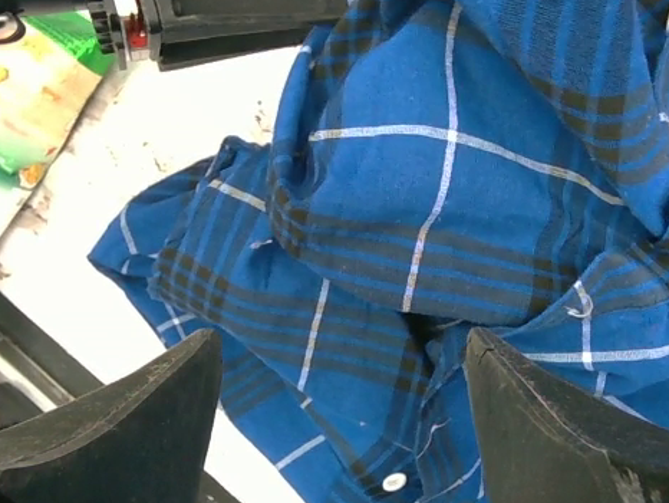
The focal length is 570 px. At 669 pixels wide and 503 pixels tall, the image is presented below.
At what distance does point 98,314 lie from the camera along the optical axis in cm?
40.2

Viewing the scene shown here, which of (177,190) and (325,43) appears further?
(177,190)

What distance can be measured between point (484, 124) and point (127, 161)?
0.933 ft

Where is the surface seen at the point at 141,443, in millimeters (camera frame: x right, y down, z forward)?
(-33, 33, 97)

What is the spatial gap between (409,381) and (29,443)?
0.640 feet

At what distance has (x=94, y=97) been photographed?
0.419m

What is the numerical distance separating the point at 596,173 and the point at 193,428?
6.30 inches

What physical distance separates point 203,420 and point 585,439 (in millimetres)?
89

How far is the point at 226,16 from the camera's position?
0.700ft

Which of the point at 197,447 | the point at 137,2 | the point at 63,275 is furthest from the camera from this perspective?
the point at 63,275

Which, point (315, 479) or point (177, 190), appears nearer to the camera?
point (315, 479)

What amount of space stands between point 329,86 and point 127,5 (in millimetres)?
77

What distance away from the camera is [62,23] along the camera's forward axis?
0.374 m

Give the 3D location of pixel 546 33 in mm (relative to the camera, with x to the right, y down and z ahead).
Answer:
(60, -62, 158)

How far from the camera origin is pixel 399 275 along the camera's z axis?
0.208 metres

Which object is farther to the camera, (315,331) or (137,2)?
(315,331)

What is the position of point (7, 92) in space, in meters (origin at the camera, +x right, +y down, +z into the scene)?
(-0.207, -0.101, 0.369)

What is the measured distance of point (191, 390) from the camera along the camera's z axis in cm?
12.5

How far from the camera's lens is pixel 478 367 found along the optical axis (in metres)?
0.132

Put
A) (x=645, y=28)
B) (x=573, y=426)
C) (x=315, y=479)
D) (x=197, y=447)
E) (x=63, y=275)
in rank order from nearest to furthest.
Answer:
(x=573, y=426) → (x=197, y=447) → (x=645, y=28) → (x=315, y=479) → (x=63, y=275)

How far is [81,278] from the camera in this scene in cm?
41.1

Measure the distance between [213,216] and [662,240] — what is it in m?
0.183

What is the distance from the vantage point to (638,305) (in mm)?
196
